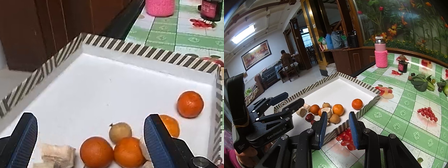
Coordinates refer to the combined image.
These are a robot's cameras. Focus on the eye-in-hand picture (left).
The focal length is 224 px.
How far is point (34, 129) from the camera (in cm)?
11.1
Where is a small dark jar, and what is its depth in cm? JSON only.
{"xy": [210, 7], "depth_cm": 48.2}
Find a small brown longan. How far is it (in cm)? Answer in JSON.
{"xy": [120, 132], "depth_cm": 21.0}
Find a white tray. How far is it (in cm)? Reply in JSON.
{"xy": [118, 78], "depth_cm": 32.0}
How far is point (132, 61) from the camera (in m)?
0.340
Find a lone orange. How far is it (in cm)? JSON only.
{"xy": [190, 104], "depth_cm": 23.5}
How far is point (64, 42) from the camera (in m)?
1.655
